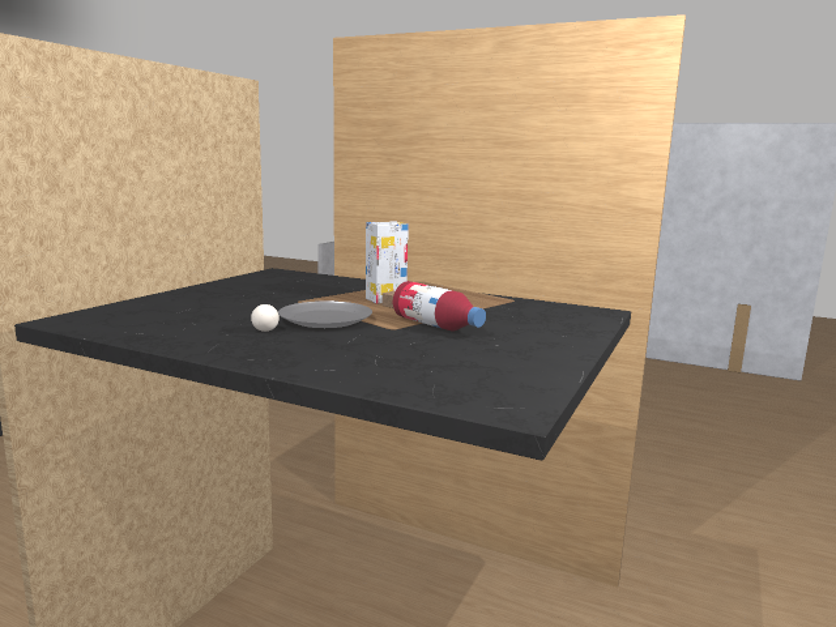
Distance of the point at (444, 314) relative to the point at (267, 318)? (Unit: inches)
11 inches
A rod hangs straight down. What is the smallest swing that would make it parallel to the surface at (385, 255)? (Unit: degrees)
0 degrees
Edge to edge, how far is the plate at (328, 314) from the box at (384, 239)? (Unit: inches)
3 inches
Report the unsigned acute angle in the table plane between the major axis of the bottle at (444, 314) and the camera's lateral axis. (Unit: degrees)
46 degrees
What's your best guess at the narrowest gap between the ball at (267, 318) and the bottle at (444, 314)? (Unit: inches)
8 inches
